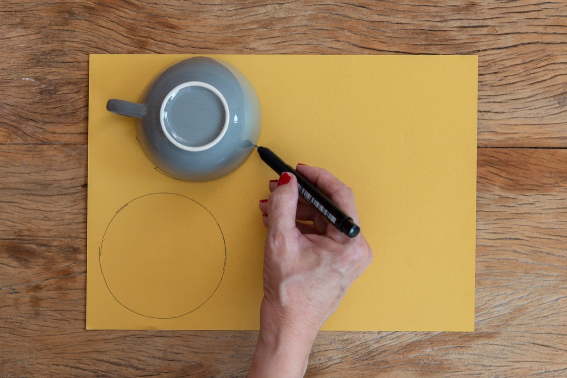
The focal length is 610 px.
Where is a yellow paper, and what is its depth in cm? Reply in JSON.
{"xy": [308, 125], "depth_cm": 48.3}
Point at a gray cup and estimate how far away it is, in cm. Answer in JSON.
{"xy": [196, 119], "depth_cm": 44.1}
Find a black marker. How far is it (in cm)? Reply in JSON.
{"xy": [312, 194], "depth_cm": 43.5}
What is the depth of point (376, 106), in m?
0.482
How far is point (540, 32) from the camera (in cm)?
48.3
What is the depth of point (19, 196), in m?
0.484
